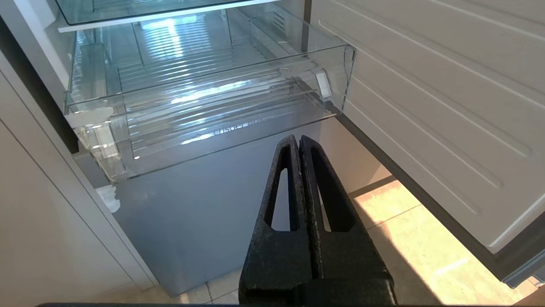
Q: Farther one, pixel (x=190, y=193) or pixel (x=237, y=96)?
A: pixel (x=190, y=193)
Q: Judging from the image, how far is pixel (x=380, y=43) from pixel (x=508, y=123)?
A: 21.6 cm
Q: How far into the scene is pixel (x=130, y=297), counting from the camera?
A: 111.3 cm
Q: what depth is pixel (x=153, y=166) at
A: 49.1 cm
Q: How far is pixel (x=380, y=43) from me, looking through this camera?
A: 44.6 cm
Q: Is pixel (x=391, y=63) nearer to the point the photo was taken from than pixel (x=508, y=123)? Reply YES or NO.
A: NO
